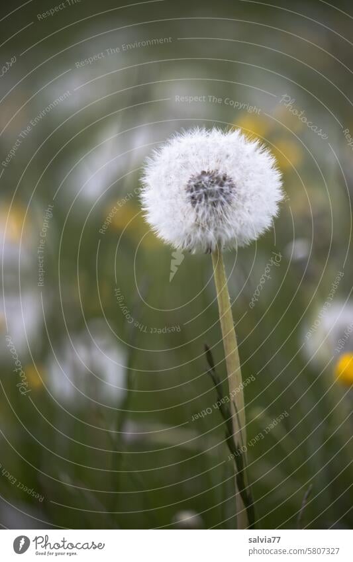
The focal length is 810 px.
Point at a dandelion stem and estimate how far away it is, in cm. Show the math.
Position in the image: (232, 371)
Endpoints: (218, 248), (246, 528)
Size in pixels = sqrt((246 - 218)^2 + (528 - 248)^2) = 281 px
True size: about 9.5 cm
Depth = focal length * true size / size in pixels = 810 * 9.5 / 281 = 27.4 cm
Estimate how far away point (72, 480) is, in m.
0.33
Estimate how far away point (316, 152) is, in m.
0.36
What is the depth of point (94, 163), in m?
0.35
